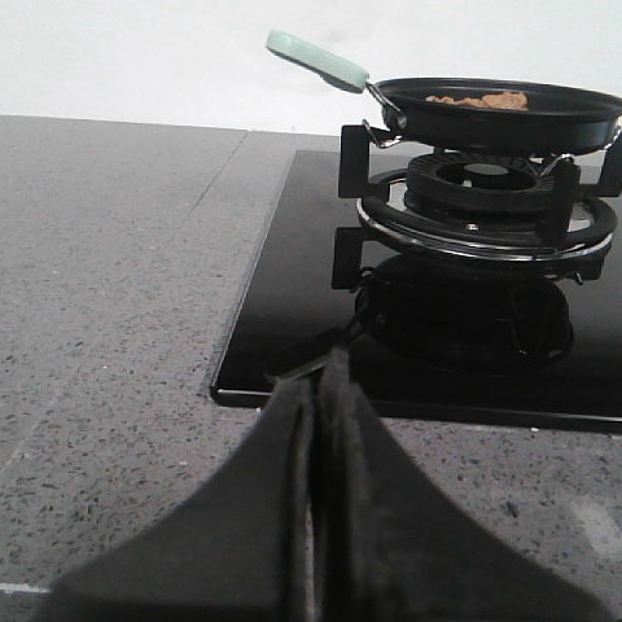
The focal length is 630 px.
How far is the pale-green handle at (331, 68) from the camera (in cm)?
36.0
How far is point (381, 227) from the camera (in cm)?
41.7
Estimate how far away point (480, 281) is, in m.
0.359
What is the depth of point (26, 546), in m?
0.185
